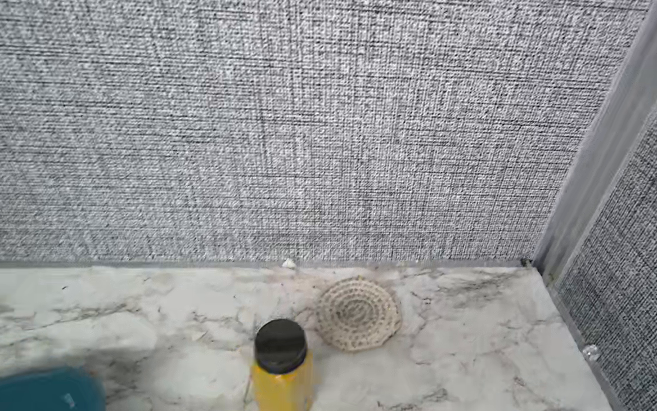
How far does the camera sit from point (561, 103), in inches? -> 16
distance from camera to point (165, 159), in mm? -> 444
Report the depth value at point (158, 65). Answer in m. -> 0.40
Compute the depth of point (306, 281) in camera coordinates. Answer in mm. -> 501
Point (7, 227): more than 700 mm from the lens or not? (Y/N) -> N.
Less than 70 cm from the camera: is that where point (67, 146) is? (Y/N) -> Y.
